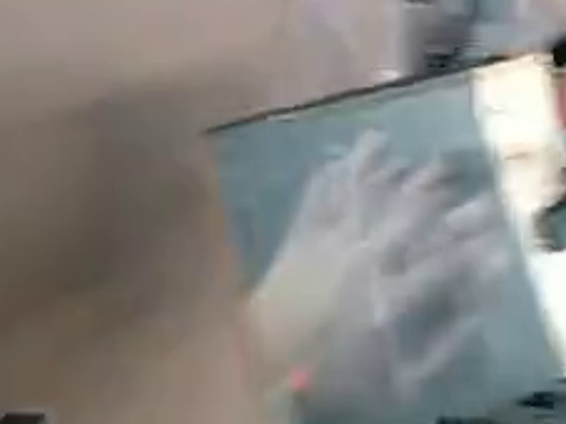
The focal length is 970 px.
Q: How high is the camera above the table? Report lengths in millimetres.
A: 419
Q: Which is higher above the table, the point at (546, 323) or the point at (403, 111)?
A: point at (546, 323)
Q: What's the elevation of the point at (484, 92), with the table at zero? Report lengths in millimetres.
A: 291
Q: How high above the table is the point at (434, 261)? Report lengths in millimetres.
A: 277
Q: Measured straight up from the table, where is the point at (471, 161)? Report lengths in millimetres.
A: 289
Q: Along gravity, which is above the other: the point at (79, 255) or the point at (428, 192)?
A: point at (428, 192)
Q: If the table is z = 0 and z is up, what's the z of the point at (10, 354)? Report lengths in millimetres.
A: 0
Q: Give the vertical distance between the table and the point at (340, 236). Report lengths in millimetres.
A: 238
